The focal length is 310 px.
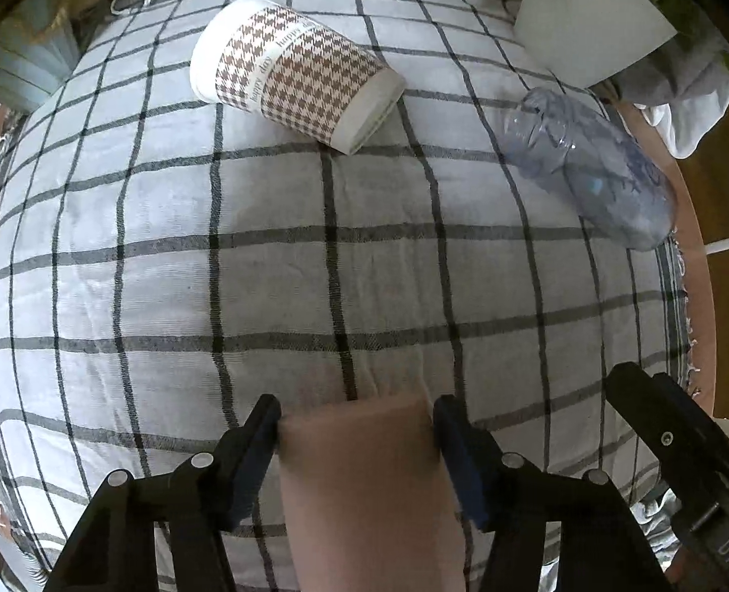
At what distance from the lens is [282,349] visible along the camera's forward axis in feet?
0.450

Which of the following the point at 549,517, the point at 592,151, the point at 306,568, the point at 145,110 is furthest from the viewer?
the point at 145,110

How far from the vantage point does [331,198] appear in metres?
0.151

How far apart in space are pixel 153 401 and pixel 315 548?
0.347 feet

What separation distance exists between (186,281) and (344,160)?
102 millimetres

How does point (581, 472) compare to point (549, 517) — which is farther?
point (581, 472)

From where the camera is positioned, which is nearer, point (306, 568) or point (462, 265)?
point (306, 568)

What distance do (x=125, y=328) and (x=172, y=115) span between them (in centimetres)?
13.7

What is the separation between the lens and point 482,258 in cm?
15.8

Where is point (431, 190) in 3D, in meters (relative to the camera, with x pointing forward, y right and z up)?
(0.160, 0.036, 0.058)

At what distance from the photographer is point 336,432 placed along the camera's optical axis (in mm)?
97

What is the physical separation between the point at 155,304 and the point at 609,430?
0.990 ft

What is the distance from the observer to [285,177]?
5.86 inches

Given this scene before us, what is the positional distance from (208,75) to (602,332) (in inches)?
10.89

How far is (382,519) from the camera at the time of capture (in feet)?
0.282

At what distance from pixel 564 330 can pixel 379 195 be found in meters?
0.135

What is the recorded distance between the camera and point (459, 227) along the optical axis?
15.9 centimetres

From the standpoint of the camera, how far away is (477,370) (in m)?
0.149

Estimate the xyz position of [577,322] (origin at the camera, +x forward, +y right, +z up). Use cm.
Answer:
(16.3, 13.6, -1.4)

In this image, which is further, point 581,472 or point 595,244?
point 595,244

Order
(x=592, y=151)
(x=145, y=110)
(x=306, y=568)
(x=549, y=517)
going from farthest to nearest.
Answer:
(x=145, y=110)
(x=592, y=151)
(x=306, y=568)
(x=549, y=517)

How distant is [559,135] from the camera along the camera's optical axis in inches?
4.75

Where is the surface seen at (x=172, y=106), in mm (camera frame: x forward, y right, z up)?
(148, -125, 130)
